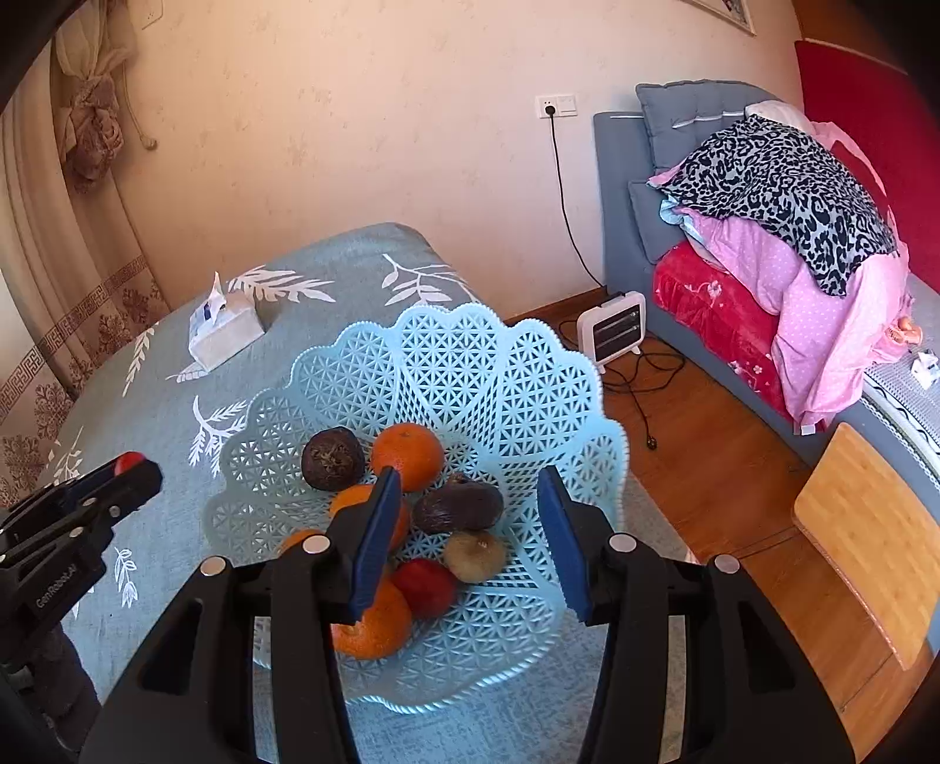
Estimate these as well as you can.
the dark fruit at pixel 462,505 major axis length ... 40 mm
sensor-to-tissue box distance ... 348 mm
less depth (the pale blue basket vs the dark fruit at pixel 462,505) ... the dark fruit
